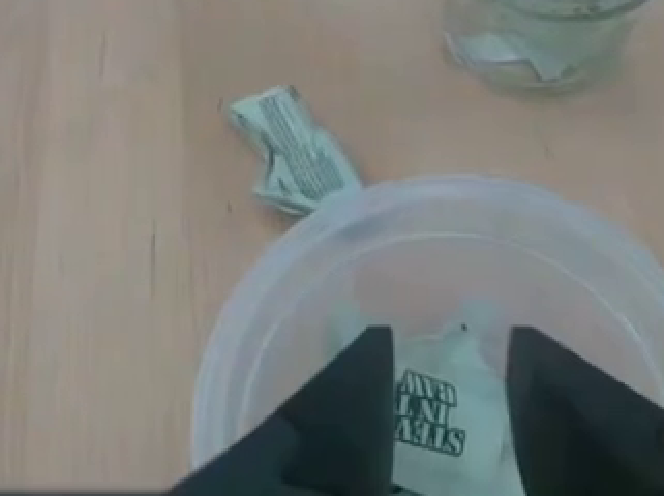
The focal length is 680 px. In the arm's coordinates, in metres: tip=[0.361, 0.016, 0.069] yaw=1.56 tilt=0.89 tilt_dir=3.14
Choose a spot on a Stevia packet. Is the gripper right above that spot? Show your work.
Stevia packet: pixel (435, 418)
Spot straight below the gripper: (439, 470)
Gap right in the image ≈ -0.001 m
Gap up in the image ≈ 0.012 m
Image right, in the arm's axes = (cos(yaw), sin(yaw)) = (cos(1.56), sin(1.56)) = (0.011, 1.000)
Image up, in the arm's axes = (-sin(yaw), cos(yaw)) = (-1.000, 0.011)
Move = gap right * image right + gap up * image up = -0.001 * (0.011, 1.000) + 0.012 * (-1.000, 0.011) = (-0.012, -0.001) m
Target = tip + move = (0.361, 0.016) + (-0.012, -0.001) = (0.349, 0.015) m
Length of the move = sqrt((-0.012)^2 + (-0.001)^2) = 0.012 m
Lined up (within 0.02 m)? 0.012 < 0.02, so yes
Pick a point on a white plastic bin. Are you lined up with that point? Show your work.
White plastic bin: pixel (228, 333)
Spot straight below the gripper: (439, 470)
Gap right in the image ≈ -0.047 m
Gap up in the image ≈ 0.020 m
Image right, in the arm's axes = (cos(yaw), sin(yaw)) = (cos(1.56), sin(1.56)) = (0.011, 1.000)
Image up, in the arm's axes = (-sin(yaw), cos(yaw)) = (-1.000, 0.011)
Move = gap right * image right + gap up * image up = -0.047 * (0.011, 1.000) + 0.020 * (-1.000, 0.011) = (-0.021, -0.047) m
Target = tip + move = (0.361, 0.016) + (-0.021, -0.047) = (0.340, -0.031) m
Length of the move = sqrt((-0.021)^2 + (-0.047)^2) = 0.051 m
Lined up (within 0.02 m)? 0.051 >= 0.02, so no
